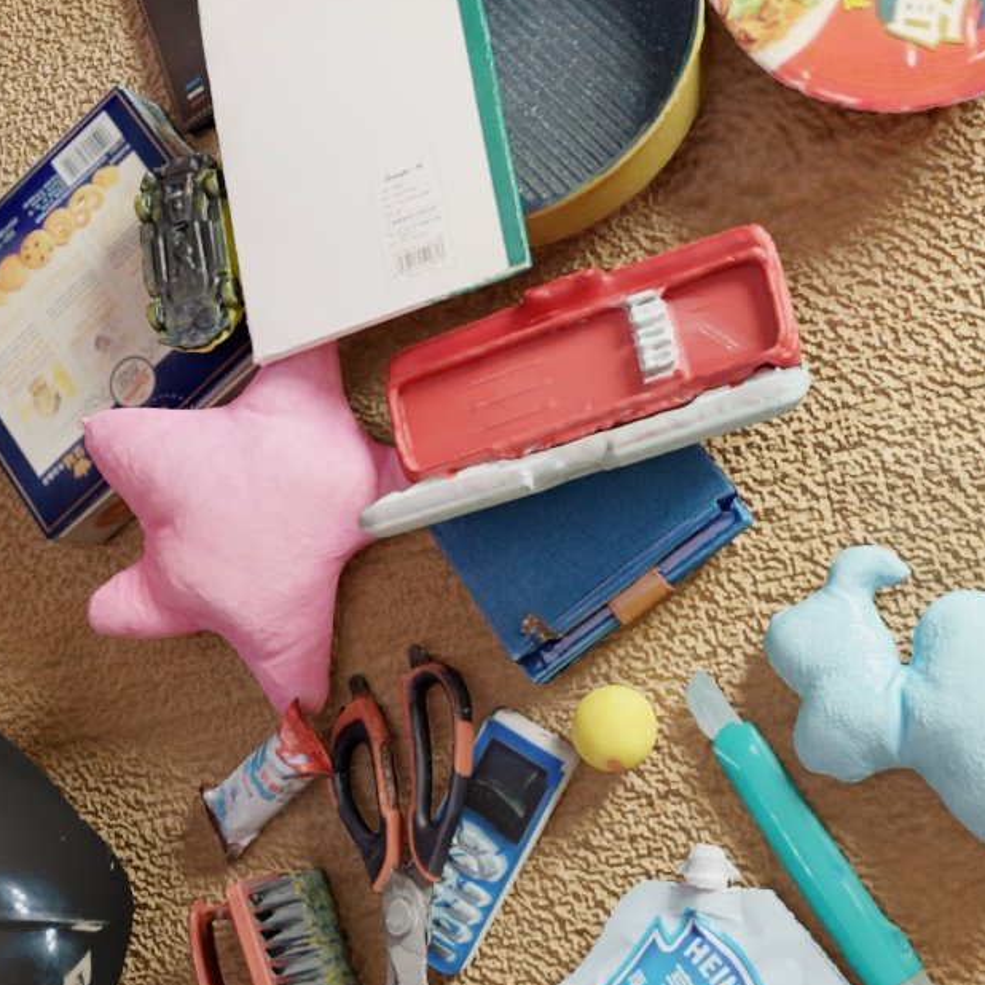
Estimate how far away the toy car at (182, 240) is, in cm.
73.2
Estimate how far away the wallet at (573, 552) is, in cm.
70.1
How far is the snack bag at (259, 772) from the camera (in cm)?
73.5
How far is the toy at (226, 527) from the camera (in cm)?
72.9
